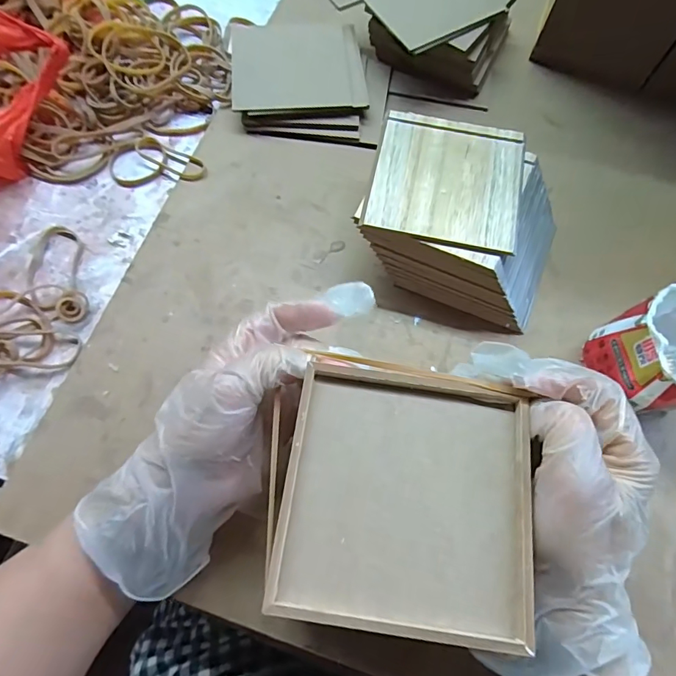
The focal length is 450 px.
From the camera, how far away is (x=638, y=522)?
0.645ft

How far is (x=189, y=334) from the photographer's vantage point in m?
0.34

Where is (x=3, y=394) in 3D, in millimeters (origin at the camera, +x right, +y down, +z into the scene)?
(-243, 41, 325)

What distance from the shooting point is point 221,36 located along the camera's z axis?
45.2 centimetres

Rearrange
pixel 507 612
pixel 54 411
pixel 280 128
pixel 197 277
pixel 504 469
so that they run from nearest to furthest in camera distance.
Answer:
pixel 507 612
pixel 504 469
pixel 54 411
pixel 197 277
pixel 280 128

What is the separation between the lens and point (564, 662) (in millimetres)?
195

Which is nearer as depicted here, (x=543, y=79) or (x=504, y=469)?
(x=504, y=469)

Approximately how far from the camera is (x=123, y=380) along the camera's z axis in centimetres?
32.9

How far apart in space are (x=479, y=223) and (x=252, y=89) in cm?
24.5

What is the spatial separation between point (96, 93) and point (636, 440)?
0.50 m

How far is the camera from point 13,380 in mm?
329

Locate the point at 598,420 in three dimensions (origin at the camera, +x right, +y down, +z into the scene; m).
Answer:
(0.121, 0.038, 0.207)

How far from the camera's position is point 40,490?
0.30 m

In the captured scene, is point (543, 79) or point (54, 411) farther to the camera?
point (543, 79)

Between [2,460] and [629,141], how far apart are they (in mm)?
586

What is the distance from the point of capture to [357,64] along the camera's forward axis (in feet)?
1.38

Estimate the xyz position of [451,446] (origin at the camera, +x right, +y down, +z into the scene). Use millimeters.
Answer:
(55, 53, 218)

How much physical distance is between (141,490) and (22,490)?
0.425 feet

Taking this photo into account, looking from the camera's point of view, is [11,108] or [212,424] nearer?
[212,424]

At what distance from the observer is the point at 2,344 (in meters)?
0.33

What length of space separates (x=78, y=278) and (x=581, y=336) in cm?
40.1

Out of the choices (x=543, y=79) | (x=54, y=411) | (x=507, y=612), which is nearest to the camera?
(x=507, y=612)
